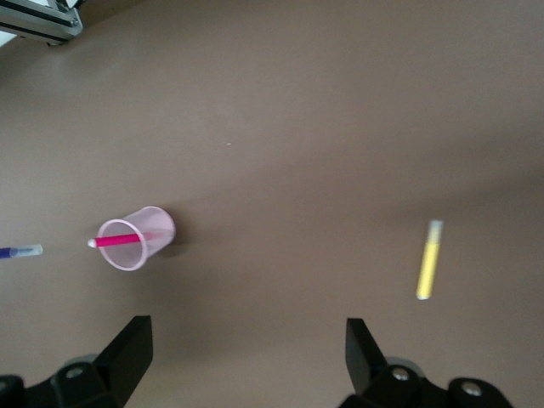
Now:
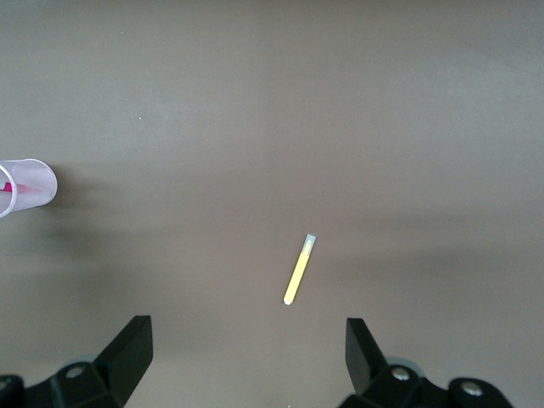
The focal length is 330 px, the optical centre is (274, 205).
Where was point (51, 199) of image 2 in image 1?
[172, 238]
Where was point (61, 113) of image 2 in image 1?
[161, 159]
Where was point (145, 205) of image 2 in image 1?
[254, 225]
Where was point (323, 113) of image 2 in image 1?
[420, 81]
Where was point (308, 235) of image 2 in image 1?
[432, 222]
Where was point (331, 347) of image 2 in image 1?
[487, 338]
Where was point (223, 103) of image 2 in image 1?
[305, 104]
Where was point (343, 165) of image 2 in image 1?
[459, 133]
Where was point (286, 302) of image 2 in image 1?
[422, 297]
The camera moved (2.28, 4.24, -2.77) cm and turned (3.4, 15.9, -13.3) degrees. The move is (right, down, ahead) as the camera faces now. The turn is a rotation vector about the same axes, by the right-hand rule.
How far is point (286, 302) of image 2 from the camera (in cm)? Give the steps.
Same point in image 1: (422, 297)
Lens distortion: small
With the camera's turn undone = (422, 297) rotated by (-3.4, -15.9, 13.3) degrees = (299, 331)
Disparity in y = 331 − 302 = 29 px
Pixels from centre = 331 − 205 = 126 px
Depth = (focal length × move down − pixels from centre × move ahead) ÷ disparity = (330 × 4.24 − 126 × (-2.77)) ÷ 29 = (1399.2 − (-349.02)) ÷ 29 = 1748.22 ÷ 29 = 60.3 cm
